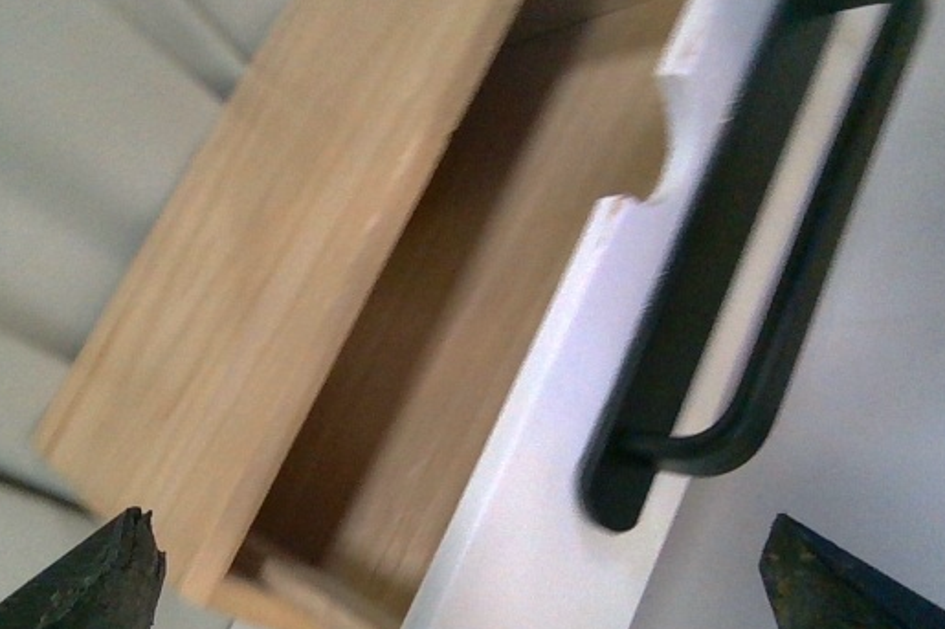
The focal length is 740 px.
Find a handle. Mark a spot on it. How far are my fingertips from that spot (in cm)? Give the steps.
Where the fingertips would meet: at (445, 554), depth ≈ 10.2 cm
Handle: at (641, 446), depth ≈ 18.7 cm
Forward = object depth − fingertip depth = 18.7 − 10.2 = 8.5 cm
Right of the fingertips ≈ 5.8 cm
Down from the fingertips ≈ -1.0 cm
Total distance = √(forward² + right² + down²) = √(8.5² + 5.8² + (-1.0)²) = 10.3 cm
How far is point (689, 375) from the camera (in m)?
0.20
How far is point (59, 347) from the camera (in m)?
0.46
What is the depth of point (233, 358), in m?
0.28
